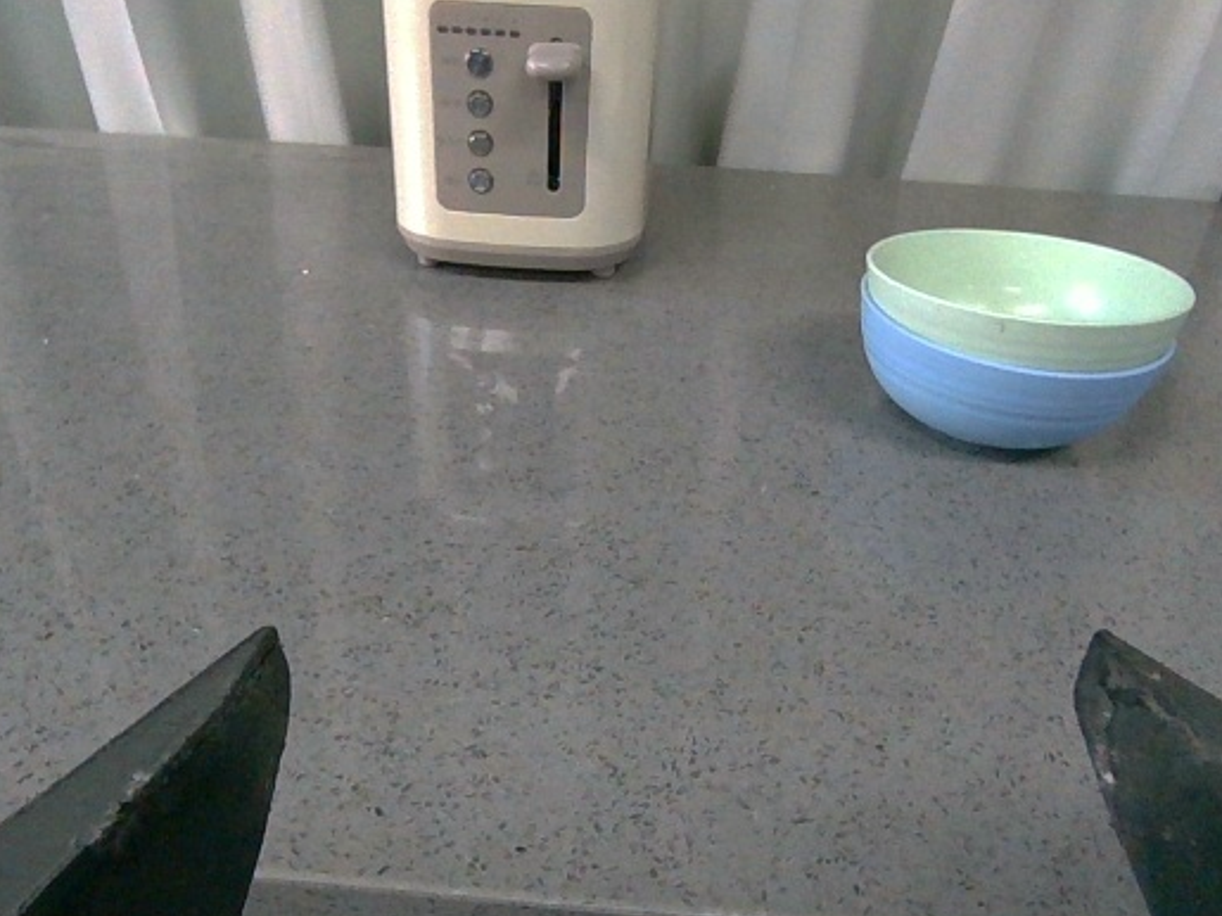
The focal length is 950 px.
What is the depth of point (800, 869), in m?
0.242
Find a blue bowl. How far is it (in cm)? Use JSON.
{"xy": [969, 397], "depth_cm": 38.5}
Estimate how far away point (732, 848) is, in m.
0.247
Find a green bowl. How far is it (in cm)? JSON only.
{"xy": [995, 319], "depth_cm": 35.9}
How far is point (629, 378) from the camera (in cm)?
46.8
